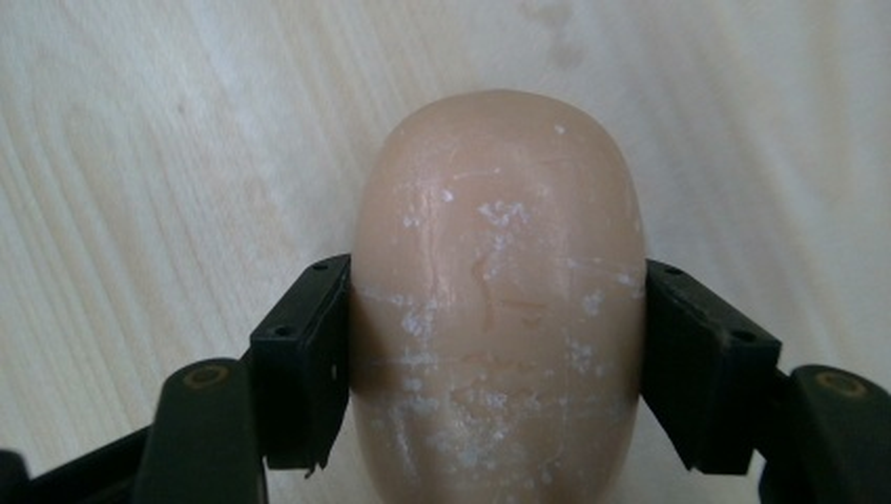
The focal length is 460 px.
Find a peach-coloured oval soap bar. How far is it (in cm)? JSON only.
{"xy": [496, 303], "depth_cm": 7.1}
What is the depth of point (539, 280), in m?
0.072
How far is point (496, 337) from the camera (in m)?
0.071
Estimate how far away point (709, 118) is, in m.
0.115
